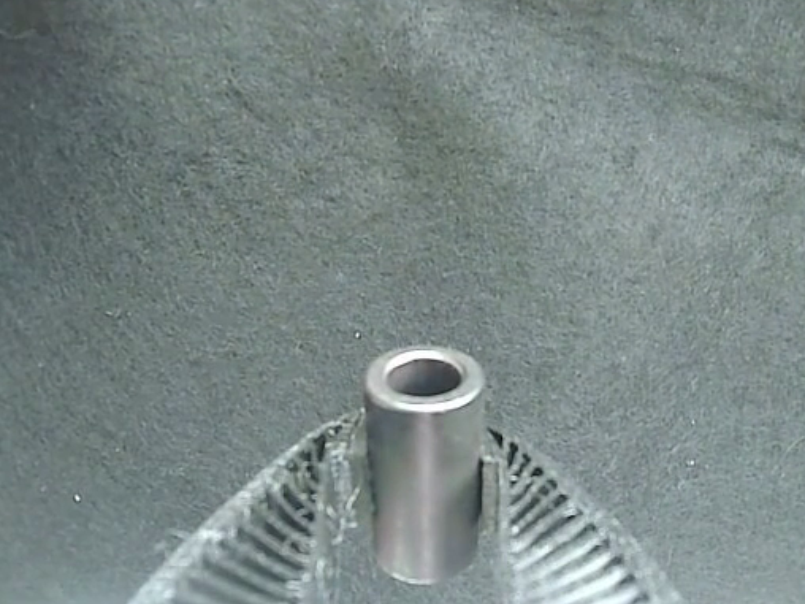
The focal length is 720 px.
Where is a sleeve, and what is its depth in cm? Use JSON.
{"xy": [428, 463], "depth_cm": 11.3}
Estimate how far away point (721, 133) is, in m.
0.226
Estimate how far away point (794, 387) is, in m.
0.229
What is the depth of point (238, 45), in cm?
20.3
